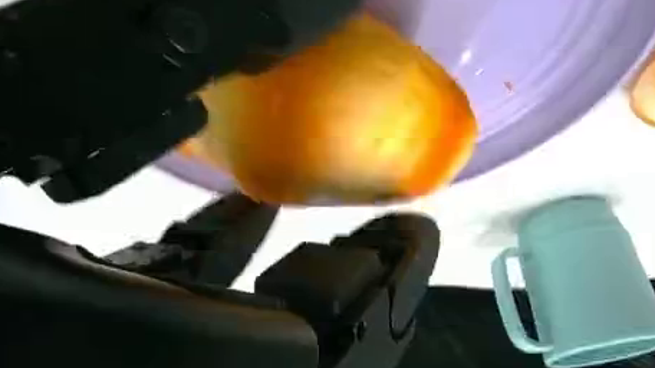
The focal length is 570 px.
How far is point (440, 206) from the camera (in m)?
0.354
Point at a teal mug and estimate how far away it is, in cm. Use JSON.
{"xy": [598, 314], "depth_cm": 33.2}
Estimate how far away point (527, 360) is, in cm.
82.5
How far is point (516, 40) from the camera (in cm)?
21.3
